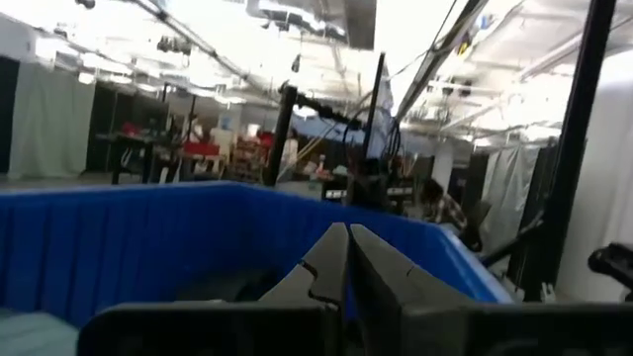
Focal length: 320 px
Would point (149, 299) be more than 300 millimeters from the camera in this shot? yes
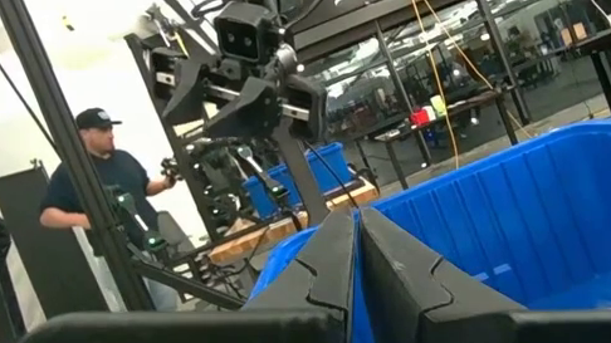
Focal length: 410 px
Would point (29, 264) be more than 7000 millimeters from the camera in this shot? no
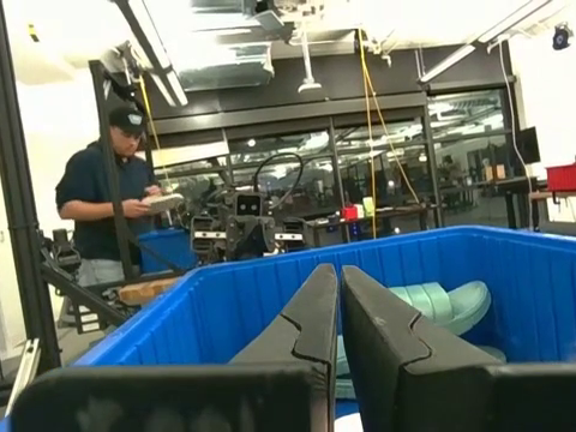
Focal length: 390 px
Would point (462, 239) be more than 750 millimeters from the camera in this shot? no
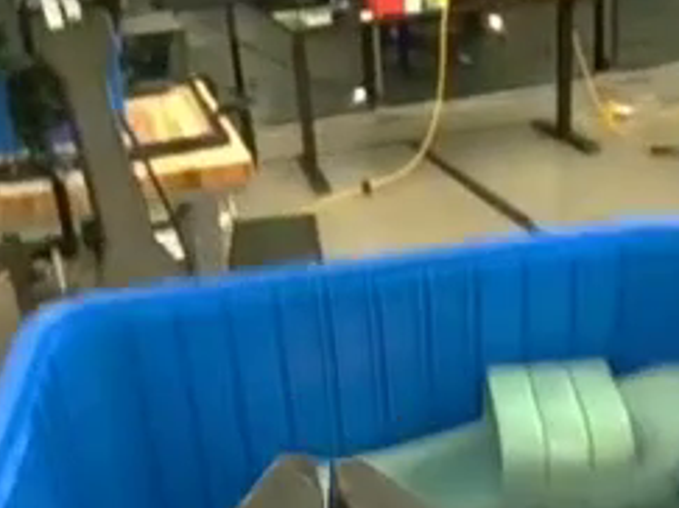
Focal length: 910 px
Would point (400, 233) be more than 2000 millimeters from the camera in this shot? yes
